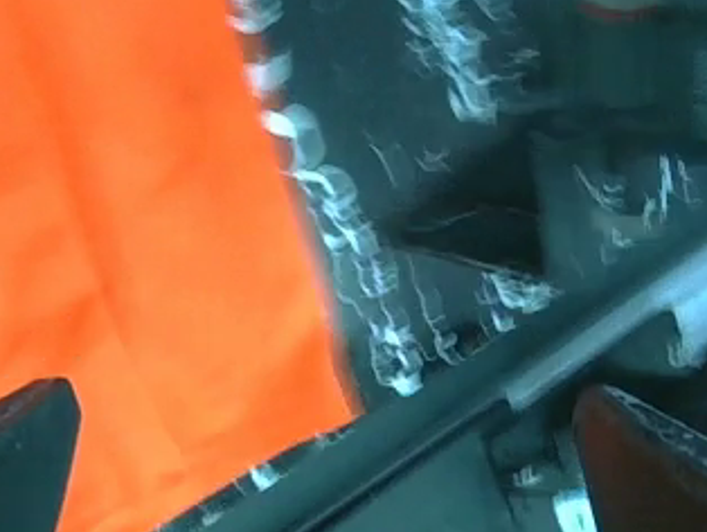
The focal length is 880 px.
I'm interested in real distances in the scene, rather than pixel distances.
Measured point to point, point (696, 98) and point (293, 424) are 273 mm apart.
The straight-line distance between point (163, 5) and point (183, 109) is 51 mm.
When point (696, 98) and point (163, 5) are compared by camera distance, the farther is point (163, 5).
From the viewpoint of this photo, point (293, 424) is 470 mm away.
Seen from the camera, point (676, 1) lies at a depth of 282 mm.
Between point (12, 210) and point (246, 122), the nearer to the camera turns out to be point (12, 210).
Along the camera's viewing axis, point (183, 109) is 441 mm out.
The distance from point (676, 1) to point (12, 210) is 285 mm.
